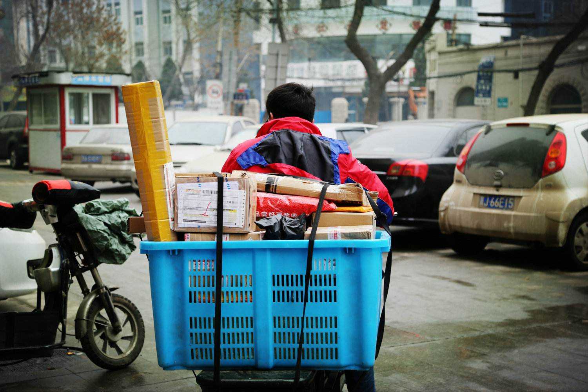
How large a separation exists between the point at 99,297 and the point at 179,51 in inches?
2271

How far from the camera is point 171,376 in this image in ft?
14.3

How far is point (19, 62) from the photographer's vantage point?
42281 millimetres

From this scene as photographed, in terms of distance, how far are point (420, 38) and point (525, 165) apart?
16319 mm

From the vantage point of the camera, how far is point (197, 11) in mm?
48438

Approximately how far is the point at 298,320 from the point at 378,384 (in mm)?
2130

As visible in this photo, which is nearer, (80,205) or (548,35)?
(80,205)

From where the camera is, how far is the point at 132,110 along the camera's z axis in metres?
2.29

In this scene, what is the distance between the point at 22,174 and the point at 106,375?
57.7 ft

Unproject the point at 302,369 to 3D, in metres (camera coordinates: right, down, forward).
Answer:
(0.03, 0.56, 2.31)

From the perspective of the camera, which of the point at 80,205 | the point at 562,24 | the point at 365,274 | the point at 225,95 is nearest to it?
the point at 365,274

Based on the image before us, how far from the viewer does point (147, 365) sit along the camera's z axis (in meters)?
4.54

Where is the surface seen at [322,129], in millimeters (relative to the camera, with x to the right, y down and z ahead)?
(459, -1059, 11359)

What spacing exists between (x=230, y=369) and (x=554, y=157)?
6009mm

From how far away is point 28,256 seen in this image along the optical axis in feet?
16.5

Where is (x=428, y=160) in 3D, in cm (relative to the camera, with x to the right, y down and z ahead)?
(166, -44, 877)

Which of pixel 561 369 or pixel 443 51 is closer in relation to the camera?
pixel 561 369

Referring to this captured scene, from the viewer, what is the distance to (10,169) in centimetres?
2256

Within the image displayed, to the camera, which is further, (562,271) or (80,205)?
(562,271)

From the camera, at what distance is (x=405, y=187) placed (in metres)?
8.62

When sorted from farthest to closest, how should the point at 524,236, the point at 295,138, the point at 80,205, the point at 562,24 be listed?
the point at 562,24
the point at 524,236
the point at 80,205
the point at 295,138

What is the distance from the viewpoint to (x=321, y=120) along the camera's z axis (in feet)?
200

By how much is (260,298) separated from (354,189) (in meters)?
0.51
